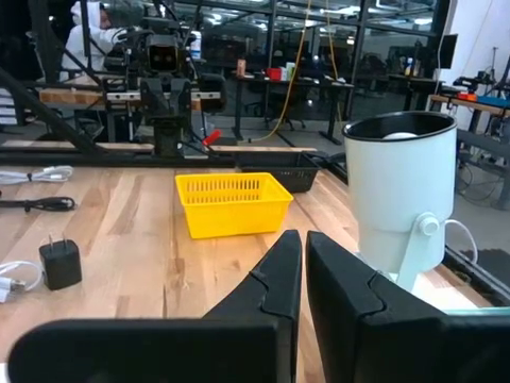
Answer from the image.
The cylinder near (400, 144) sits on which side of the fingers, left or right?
right
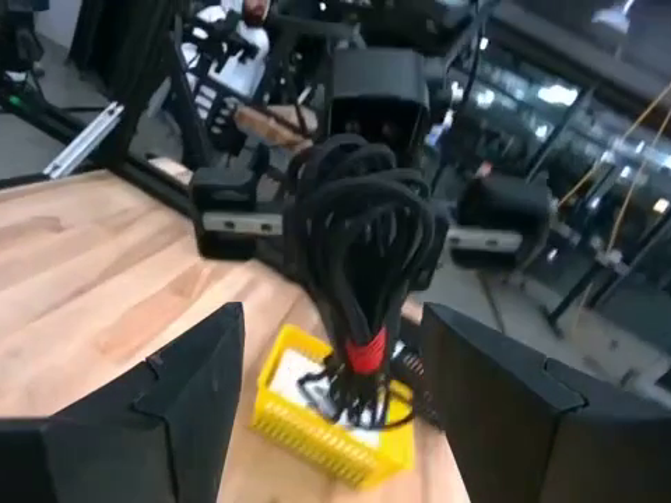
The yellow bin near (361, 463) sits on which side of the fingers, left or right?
right
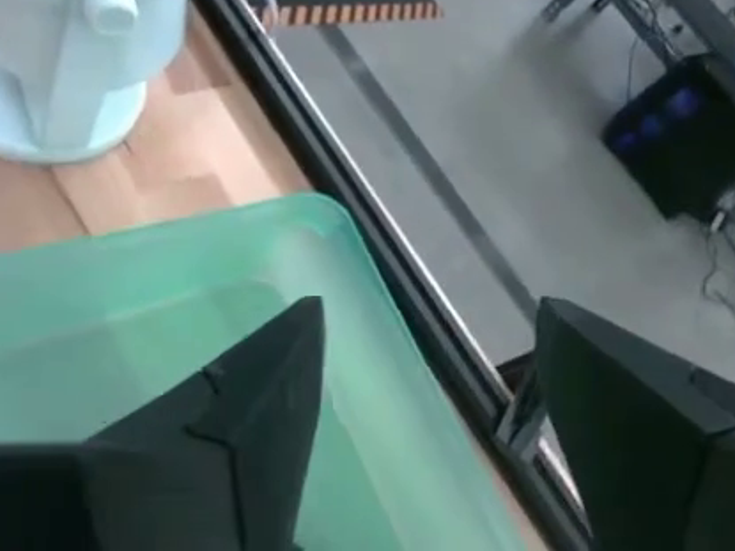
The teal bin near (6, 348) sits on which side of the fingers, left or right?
left
